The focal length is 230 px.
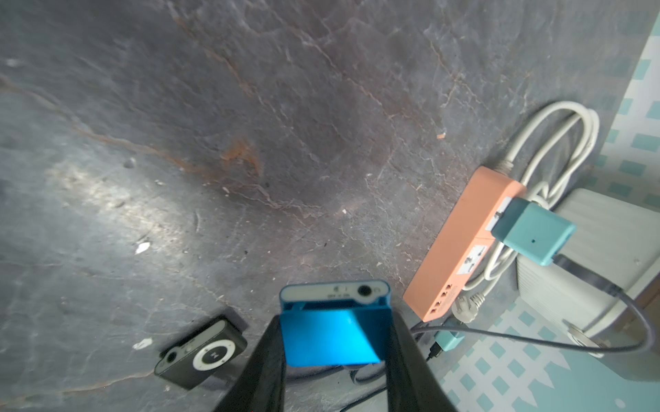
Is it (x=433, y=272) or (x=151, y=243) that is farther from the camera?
(x=433, y=272)

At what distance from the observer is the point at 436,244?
23.7 cm

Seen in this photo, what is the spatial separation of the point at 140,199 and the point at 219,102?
4.8 cm

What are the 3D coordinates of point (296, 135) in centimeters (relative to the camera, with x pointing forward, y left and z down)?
(11.2, 1.7, -3.0)

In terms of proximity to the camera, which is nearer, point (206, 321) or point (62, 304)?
point (62, 304)

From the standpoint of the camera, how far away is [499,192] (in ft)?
0.65

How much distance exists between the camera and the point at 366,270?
0.652ft

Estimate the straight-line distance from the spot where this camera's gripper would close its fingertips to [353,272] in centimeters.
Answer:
9.7

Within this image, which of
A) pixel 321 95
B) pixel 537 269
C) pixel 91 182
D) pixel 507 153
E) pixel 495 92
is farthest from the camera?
pixel 537 269

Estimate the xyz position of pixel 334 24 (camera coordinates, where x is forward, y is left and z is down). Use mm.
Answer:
(98, -1, -70)

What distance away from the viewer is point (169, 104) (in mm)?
83

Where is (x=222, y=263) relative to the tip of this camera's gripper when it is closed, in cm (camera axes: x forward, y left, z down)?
(2.8, 5.9, -1.9)

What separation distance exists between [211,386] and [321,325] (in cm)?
14.2

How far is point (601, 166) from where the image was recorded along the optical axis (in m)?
0.46

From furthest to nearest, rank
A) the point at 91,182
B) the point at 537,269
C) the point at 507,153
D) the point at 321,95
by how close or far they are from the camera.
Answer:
the point at 537,269 > the point at 507,153 > the point at 321,95 > the point at 91,182

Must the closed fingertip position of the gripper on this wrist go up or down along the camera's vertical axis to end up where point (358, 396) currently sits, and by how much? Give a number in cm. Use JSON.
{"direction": "down", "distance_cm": 21.8}

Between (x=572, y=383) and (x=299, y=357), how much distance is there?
2.757 ft

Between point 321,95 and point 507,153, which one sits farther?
point 507,153

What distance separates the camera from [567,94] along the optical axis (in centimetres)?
24.0

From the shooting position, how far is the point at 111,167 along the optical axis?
83mm

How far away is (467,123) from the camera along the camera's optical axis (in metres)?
0.18

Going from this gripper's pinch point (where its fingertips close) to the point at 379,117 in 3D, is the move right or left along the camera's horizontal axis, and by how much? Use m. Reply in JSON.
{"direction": "right", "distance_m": 0.027}

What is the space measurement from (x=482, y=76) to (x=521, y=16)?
4.0 centimetres

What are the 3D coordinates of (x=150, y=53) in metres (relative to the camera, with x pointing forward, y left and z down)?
(0.075, 0.059, -0.045)

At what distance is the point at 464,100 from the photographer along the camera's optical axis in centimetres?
16.4

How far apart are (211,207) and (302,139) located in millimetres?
53

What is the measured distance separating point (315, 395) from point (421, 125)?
0.29 metres
